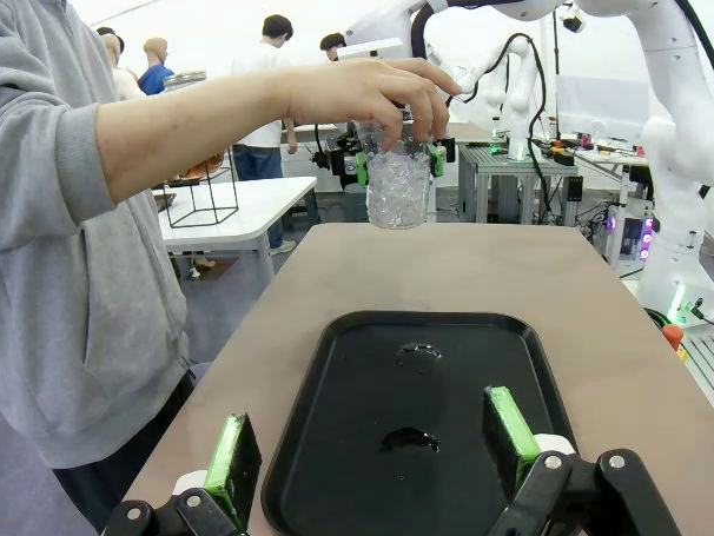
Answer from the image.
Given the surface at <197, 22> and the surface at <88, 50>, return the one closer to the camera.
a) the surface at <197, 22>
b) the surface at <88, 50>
b) the surface at <88, 50>

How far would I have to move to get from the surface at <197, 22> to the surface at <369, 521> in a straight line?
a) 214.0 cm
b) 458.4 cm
b) 458.4 cm

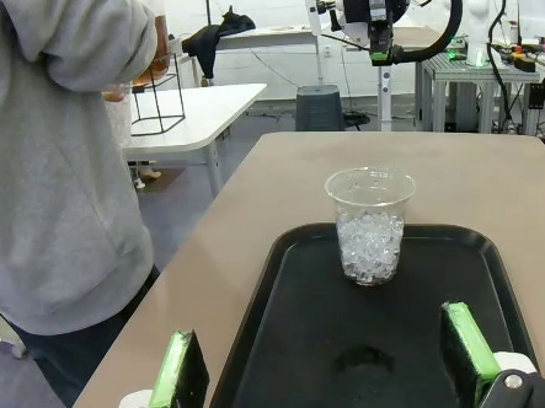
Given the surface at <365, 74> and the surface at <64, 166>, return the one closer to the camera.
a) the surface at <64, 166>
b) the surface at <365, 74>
a) the surface at <64, 166>

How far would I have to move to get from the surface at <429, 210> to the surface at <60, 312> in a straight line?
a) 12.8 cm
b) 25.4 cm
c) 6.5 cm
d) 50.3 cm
d) 50.3 cm

